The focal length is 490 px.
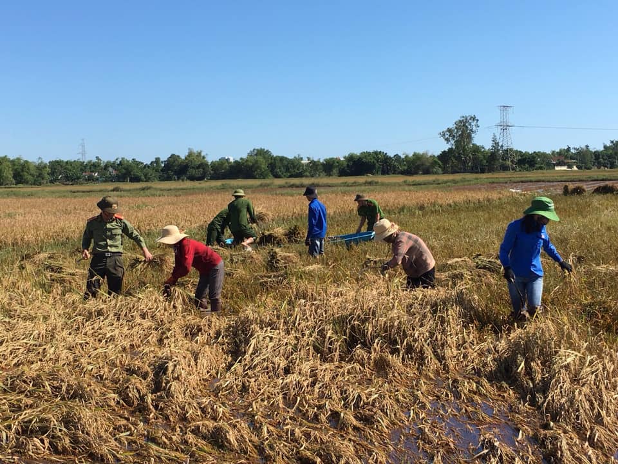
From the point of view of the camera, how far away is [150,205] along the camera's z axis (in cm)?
2667

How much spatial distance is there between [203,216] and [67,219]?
5.01 metres

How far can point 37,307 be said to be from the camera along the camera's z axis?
18.7ft

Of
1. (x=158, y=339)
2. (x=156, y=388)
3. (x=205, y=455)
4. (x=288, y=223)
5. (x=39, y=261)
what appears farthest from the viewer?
(x=288, y=223)

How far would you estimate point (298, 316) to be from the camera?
195 inches

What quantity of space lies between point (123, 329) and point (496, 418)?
11.9 ft

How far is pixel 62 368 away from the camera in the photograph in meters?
4.25

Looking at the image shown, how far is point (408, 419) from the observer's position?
3646mm

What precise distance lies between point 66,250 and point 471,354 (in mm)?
10000

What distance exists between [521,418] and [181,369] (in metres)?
2.69

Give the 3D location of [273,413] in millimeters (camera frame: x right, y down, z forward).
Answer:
(-274, 1388, 3730)

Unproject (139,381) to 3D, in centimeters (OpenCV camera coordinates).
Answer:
(-140, 124, 402)

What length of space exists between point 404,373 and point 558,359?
48.9 inches

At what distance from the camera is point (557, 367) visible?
151 inches

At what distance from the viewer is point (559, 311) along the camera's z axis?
200 inches

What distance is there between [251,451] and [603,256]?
685cm

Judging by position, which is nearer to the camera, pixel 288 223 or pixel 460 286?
pixel 460 286

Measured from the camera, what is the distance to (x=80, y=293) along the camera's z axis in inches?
253

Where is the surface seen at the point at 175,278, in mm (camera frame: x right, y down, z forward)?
(-1518, 530, 5535)

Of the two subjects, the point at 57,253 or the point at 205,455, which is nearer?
the point at 205,455

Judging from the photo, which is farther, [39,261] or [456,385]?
[39,261]

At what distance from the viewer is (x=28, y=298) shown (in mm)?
6113

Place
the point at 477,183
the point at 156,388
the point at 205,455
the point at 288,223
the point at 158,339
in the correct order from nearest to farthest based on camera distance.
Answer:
the point at 205,455
the point at 156,388
the point at 158,339
the point at 288,223
the point at 477,183
